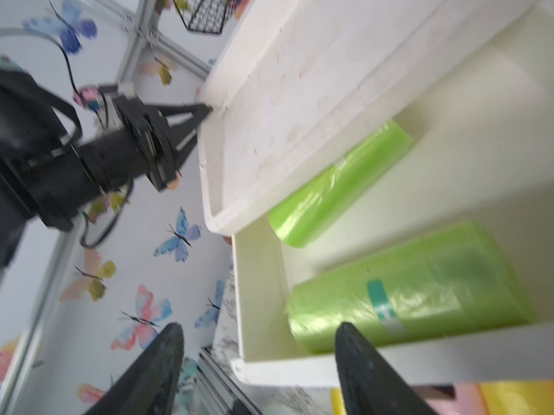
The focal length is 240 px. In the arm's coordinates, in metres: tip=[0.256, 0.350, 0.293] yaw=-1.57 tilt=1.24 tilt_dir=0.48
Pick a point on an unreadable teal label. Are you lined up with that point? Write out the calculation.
Unreadable teal label: pixel (382, 300)
Going straight down, the gripper lands at: (400, 345)
Offset right in the image ≈ 0.016 m, ignoring height (the point only appears left of the landing spot because of the viewpoint)
Offset up in the image ≈ 0.020 m
Image right, in the arm's axes = (cos(yaw), sin(yaw)) = (cos(-1.57), sin(-1.57)) = (0.001, -1.000)
Image up, in the arm's axes = (-sin(yaw), cos(yaw)) = (1.000, 0.001)
Move = offset right × image right + offset up × image up = 0.016 × (0.001, -1.000) + 0.020 × (1.000, 0.001) = (0.020, -0.016) m
Goal = tip + move = (0.256, 0.350) + (0.020, -0.016) = (0.276, 0.334) m
Length of the move = √(0.020² + (-0.016)²) = 0.026 m
Lined up (within 0.02 m)? 0.026 ≥ 0.02, so no
